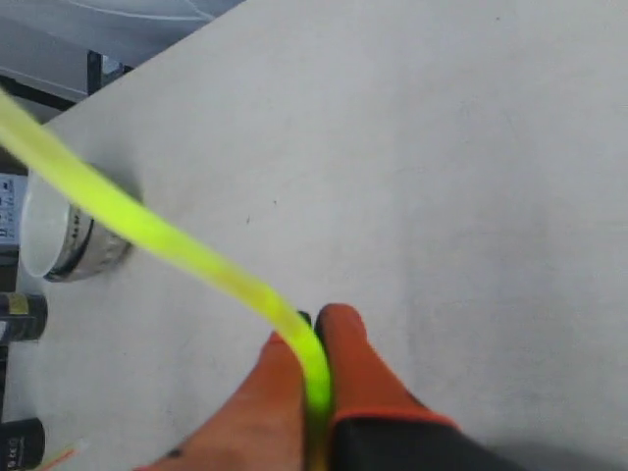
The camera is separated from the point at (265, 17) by 0.454 meters.
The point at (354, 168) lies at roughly 0.365 meters from the camera.
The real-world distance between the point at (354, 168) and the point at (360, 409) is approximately 0.300 meters.
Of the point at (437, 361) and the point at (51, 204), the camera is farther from the point at (51, 204).
